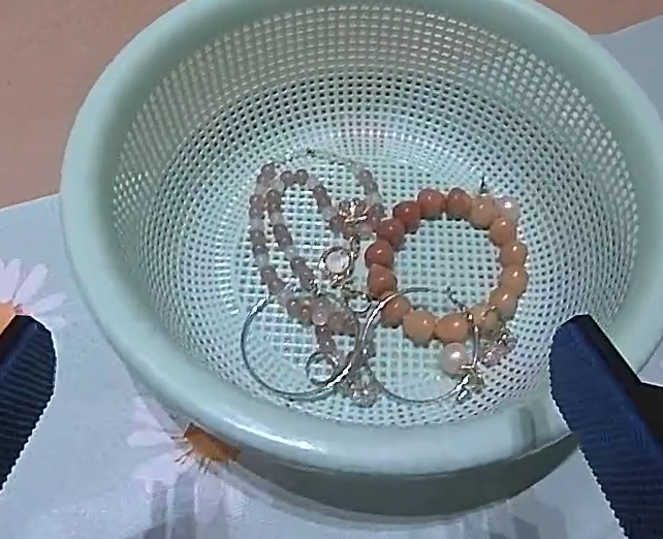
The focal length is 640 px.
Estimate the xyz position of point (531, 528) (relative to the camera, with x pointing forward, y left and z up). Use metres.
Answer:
(0.210, -0.071, -0.096)

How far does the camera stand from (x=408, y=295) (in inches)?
9.93

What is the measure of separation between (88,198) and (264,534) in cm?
12.4

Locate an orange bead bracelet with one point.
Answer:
[450, 263]

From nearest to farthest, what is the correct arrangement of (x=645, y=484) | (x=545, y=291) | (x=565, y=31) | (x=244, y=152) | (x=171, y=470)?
1. (x=645, y=484)
2. (x=171, y=470)
3. (x=565, y=31)
4. (x=545, y=291)
5. (x=244, y=152)

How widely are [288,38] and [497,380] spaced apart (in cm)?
16.5

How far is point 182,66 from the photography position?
0.762 feet

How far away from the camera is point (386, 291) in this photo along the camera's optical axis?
0.244 meters

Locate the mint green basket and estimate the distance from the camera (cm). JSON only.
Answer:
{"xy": [373, 9], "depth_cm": 25.8}

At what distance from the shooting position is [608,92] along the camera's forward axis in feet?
0.721

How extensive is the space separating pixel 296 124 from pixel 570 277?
0.141 m

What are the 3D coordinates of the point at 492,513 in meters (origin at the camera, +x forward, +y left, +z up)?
(0.212, -0.057, -0.089)

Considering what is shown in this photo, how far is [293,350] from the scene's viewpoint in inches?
9.40

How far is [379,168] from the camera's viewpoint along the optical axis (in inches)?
11.22

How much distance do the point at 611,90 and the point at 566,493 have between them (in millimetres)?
151

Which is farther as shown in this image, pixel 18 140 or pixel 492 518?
pixel 18 140

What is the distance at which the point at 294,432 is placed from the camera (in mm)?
149

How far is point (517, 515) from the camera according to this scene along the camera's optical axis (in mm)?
212

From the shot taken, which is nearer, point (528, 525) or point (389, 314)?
point (528, 525)

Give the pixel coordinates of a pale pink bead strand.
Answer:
(288, 248)
